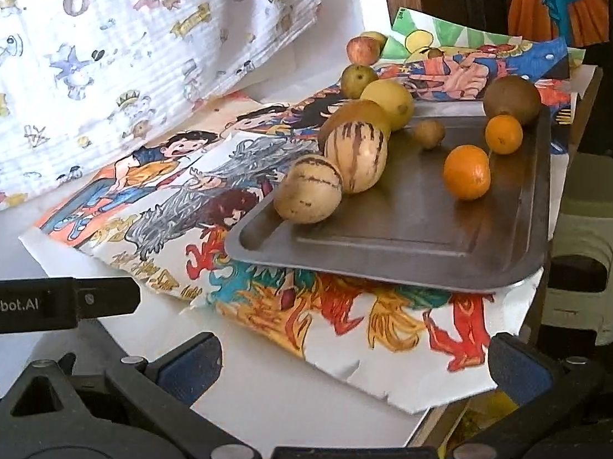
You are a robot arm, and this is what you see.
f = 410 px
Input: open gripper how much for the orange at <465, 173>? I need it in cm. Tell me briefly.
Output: The orange at <465, 173> measures 3.2 centimetres across.
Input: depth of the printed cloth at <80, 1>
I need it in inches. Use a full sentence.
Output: The distance between the lens and the printed cloth at <80, 1> is 13.9 inches.
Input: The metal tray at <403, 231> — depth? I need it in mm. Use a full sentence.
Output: The camera is separated from the metal tray at <403, 231> by 266 millimetres.
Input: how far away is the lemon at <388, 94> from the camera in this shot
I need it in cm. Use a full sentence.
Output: The z-distance from the camera to the lemon at <388, 94> is 39.1 centimetres.
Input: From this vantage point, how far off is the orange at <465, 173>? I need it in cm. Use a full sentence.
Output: The range from the camera to the orange at <465, 173> is 26.5 centimetres.
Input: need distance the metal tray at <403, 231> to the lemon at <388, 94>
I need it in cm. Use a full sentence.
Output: In the real scene, the metal tray at <403, 231> and the lemon at <388, 94> are separated by 18.6 centimetres, point to point.
